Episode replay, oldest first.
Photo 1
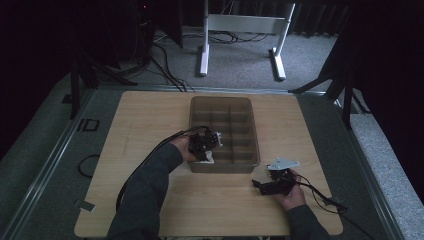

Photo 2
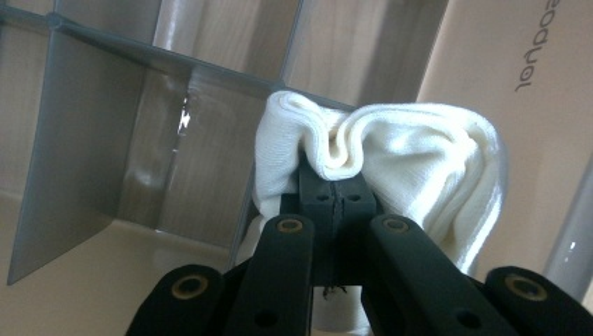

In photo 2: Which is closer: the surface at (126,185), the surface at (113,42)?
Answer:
the surface at (113,42)
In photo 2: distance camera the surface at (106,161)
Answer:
11.7 cm
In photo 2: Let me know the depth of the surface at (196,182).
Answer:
13.3 cm
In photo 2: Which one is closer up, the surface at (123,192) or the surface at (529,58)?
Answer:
the surface at (529,58)
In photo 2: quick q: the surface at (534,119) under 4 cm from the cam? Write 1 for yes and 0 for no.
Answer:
0
